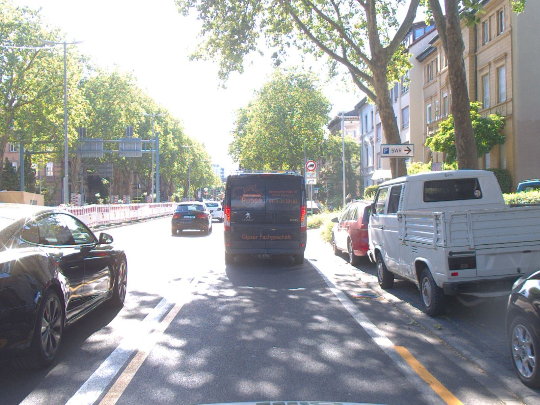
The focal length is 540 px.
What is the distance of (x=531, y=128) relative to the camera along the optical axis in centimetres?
2859

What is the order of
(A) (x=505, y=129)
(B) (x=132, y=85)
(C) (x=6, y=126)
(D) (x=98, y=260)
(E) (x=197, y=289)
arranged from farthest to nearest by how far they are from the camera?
(B) (x=132, y=85) → (C) (x=6, y=126) → (A) (x=505, y=129) → (E) (x=197, y=289) → (D) (x=98, y=260)

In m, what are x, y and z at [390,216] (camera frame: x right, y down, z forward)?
(1.99, 0.21, 9.01)

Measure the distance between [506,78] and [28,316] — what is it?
30.1 metres

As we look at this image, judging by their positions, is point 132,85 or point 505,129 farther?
point 132,85

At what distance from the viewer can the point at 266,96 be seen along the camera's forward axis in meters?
69.4

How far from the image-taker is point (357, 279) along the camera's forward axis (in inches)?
430

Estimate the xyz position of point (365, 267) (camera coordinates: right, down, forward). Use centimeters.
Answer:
(216, 140, 1231)

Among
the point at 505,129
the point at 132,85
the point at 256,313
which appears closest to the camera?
the point at 256,313

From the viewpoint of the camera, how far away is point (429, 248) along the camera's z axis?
7.17 m

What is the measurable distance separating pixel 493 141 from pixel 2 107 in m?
40.9

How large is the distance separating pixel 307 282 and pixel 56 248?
585 cm

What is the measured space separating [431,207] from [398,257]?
92 centimetres

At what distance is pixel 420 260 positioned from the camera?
7.56m

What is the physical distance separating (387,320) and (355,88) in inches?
746

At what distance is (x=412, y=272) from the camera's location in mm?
8050

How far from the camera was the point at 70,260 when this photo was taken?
5.95m

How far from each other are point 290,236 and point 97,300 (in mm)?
6405

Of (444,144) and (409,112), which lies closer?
(444,144)

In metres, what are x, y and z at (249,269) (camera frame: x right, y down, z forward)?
(-0.47, 1.43, 12.30)

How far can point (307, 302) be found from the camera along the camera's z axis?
27.5 ft

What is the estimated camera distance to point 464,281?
6.48 metres
